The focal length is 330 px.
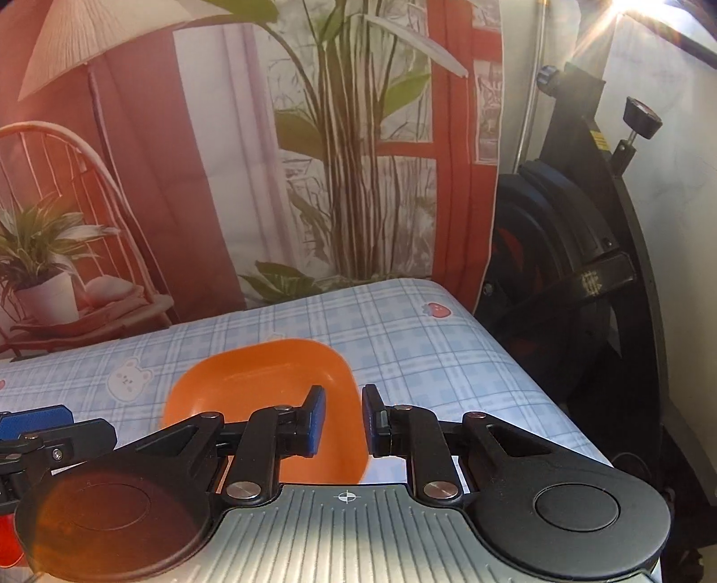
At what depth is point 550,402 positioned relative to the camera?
0.255 m

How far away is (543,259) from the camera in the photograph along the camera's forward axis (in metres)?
0.489

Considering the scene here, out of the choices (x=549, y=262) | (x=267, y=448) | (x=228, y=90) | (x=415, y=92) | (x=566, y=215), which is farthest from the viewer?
(x=549, y=262)

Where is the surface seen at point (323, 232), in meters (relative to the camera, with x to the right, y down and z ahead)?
(-0.027, -0.109, 0.448)

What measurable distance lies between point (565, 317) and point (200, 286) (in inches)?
22.38

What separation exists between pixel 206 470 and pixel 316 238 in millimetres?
410

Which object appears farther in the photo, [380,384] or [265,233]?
[265,233]

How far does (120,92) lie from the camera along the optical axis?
0.848ft

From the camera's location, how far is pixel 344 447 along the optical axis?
0.217 meters

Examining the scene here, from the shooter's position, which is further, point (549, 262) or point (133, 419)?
point (549, 262)

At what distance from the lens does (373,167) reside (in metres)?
0.394

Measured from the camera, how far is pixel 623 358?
360 millimetres

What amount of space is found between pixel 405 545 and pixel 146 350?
36.8cm

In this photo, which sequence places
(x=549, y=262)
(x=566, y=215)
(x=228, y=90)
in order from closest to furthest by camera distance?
(x=228, y=90) < (x=566, y=215) < (x=549, y=262)

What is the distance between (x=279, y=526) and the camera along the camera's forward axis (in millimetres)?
47

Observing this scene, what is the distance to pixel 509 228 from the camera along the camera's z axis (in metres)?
0.565

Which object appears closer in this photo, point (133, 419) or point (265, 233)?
point (133, 419)

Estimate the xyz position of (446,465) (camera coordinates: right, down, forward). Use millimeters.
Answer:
(22, 33, 64)

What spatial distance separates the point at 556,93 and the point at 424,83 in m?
0.239

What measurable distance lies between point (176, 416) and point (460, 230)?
433mm

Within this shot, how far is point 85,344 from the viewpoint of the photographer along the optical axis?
452mm

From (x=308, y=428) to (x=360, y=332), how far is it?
225mm

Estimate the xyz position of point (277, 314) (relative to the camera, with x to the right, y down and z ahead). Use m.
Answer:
(-0.070, 0.003, 0.352)
